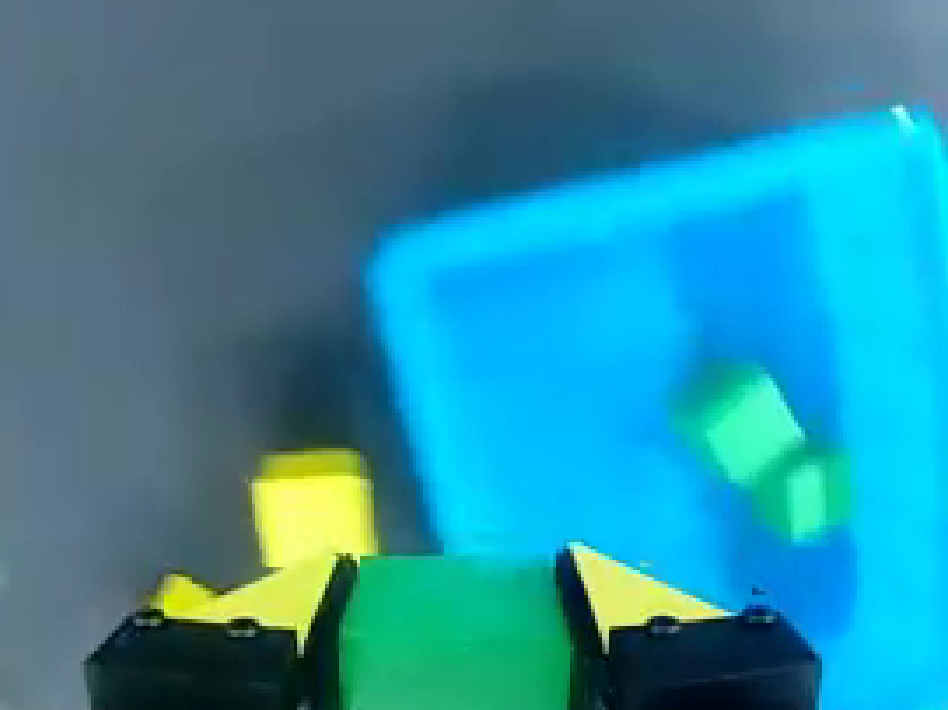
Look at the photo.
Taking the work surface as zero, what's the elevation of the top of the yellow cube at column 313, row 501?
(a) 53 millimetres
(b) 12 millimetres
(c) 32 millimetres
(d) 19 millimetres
(c)

